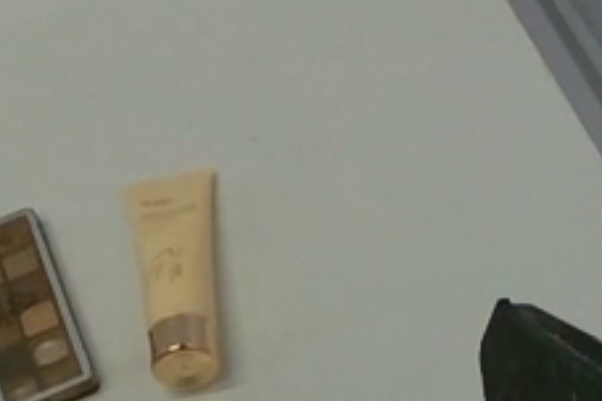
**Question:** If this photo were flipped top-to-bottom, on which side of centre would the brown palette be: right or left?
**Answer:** left

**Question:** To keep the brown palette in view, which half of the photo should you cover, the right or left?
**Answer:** right

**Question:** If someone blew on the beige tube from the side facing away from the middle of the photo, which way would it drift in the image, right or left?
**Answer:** right

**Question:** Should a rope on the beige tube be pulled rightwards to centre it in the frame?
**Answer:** yes

